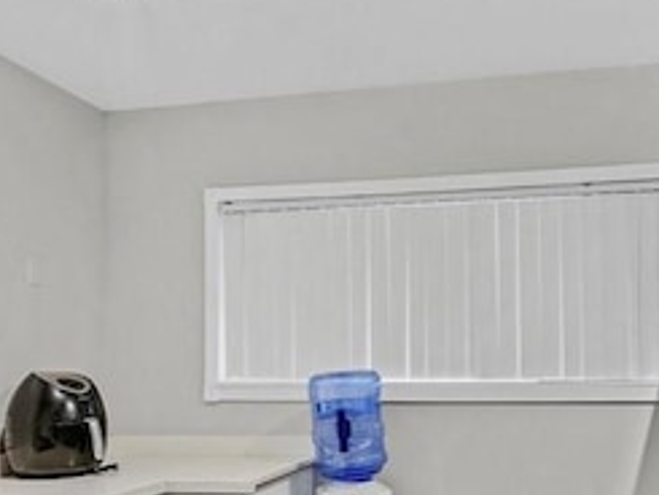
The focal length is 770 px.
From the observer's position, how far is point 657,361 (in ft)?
8.95

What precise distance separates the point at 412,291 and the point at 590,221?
2.43 feet

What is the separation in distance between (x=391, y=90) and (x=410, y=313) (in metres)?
0.90

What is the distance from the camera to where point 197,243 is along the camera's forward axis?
3391 millimetres

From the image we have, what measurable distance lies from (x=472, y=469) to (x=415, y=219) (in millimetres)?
1019

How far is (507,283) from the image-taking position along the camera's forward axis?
2971 mm

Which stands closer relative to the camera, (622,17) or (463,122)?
(622,17)

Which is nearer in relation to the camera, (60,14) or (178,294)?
(60,14)

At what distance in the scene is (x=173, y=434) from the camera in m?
3.28

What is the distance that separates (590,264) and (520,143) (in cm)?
54

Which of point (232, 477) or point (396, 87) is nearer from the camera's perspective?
point (232, 477)

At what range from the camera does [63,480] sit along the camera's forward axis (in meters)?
2.63

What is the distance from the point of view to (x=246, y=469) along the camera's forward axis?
2766mm

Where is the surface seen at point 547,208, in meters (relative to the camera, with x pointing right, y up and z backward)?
(0.85, 0.14, -2.96)

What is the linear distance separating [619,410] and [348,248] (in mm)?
1255

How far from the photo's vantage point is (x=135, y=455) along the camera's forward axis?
330 cm

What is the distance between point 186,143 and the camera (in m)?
3.47

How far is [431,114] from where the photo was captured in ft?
10.3

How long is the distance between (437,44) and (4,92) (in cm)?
157

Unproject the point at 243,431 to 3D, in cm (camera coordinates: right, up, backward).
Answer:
(-35, -78, -319)

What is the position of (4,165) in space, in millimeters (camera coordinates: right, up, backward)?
(-1153, 270, -3012)
